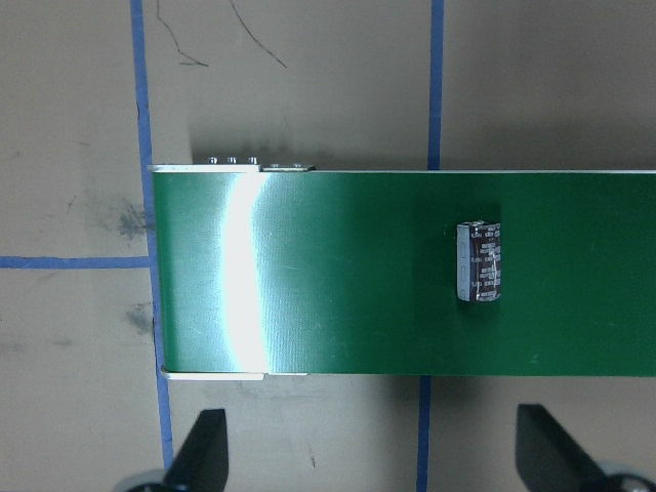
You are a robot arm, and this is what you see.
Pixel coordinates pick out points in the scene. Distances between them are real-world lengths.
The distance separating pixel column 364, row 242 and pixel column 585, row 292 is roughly 16.6 cm.
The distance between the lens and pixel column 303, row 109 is 39.5 cm.
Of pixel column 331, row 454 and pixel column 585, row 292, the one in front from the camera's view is pixel column 585, row 292.
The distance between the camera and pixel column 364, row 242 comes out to 34.4 cm.
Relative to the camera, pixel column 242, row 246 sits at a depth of 34.6 cm.
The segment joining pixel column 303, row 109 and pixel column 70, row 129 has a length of 20.0 cm.
